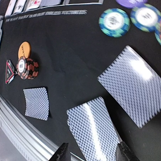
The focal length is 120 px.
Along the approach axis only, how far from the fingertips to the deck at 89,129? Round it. 0.06 meters in the pointing direction.
